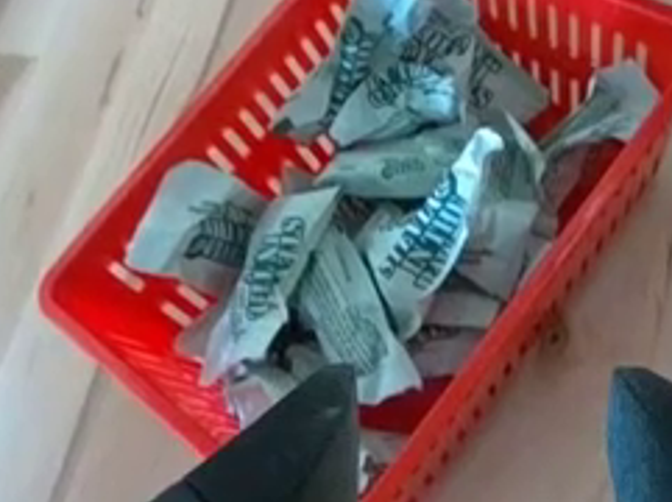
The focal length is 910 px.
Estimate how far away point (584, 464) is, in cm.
23.4
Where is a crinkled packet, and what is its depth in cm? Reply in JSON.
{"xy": [188, 244], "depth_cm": 23.8}
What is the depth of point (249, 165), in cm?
26.4
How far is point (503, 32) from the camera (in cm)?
26.3
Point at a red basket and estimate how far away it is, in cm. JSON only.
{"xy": [567, 20], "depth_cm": 24.1}
